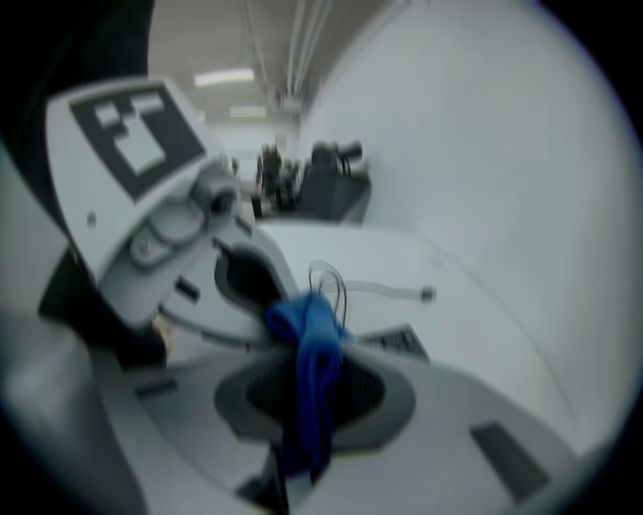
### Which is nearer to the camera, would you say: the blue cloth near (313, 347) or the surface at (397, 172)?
the blue cloth near (313, 347)

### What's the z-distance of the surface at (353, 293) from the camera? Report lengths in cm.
approx. 22.9 cm

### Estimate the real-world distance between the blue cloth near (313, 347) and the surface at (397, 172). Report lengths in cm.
approx. 75.8 cm

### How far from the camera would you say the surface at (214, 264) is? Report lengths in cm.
approx. 8.5 cm

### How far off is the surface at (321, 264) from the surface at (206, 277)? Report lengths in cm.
approx. 21.9 cm

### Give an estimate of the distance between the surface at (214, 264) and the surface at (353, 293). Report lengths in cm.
approx. 19.5 cm

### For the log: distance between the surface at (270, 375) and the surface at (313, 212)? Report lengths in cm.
approx. 106.9 cm

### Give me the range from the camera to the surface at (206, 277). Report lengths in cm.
approx. 7.9 cm

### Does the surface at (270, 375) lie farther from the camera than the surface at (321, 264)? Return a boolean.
false

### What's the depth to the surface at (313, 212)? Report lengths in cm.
approx. 105.6 cm

